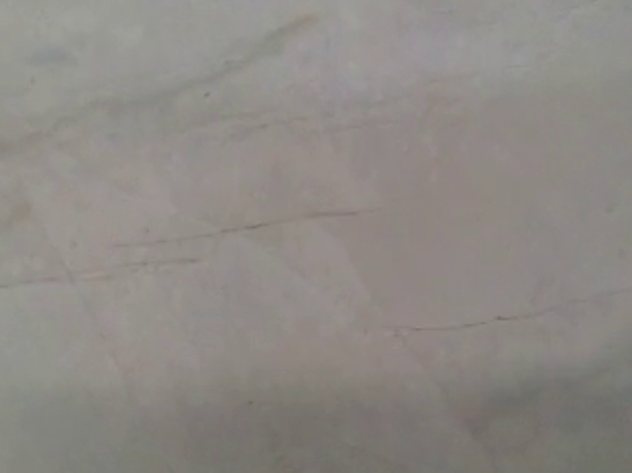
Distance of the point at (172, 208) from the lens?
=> Close to 0.197 m.
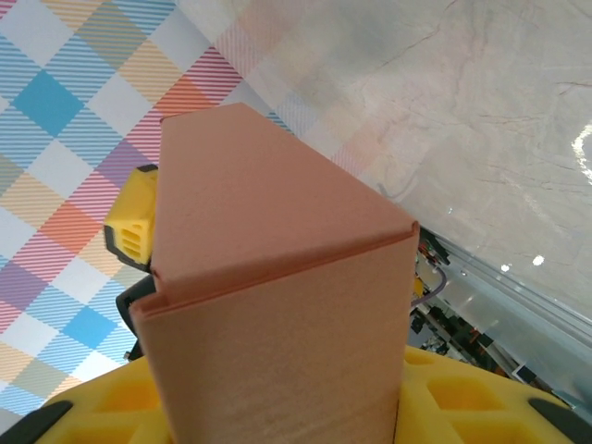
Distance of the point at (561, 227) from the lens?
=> Close to 0.206 m.
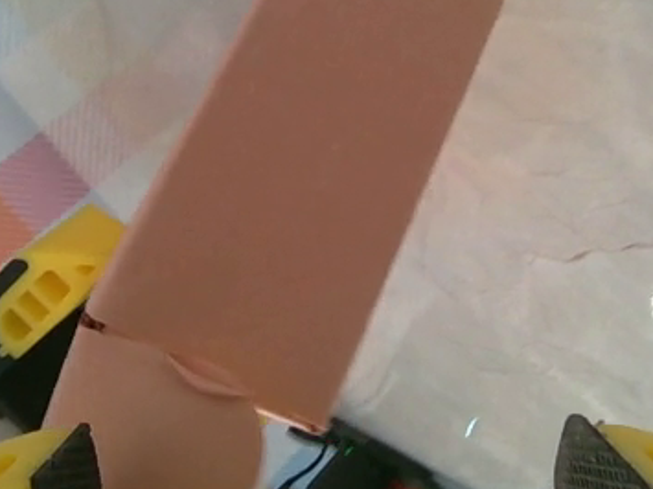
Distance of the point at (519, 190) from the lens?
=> Close to 0.204 m.
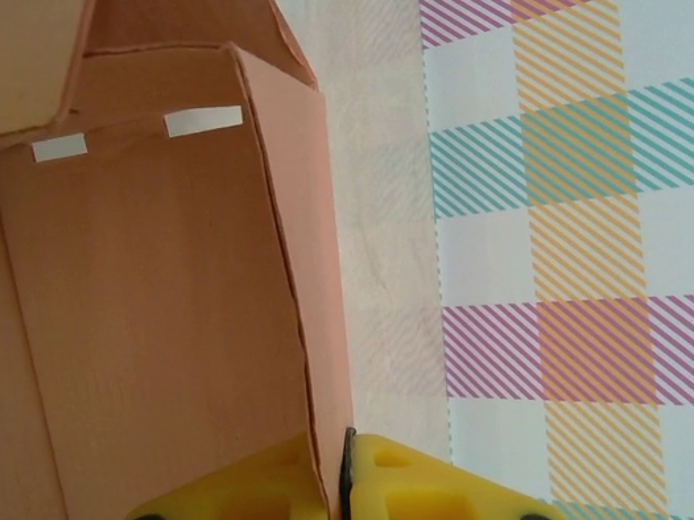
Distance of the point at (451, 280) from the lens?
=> Close to 0.507 m.
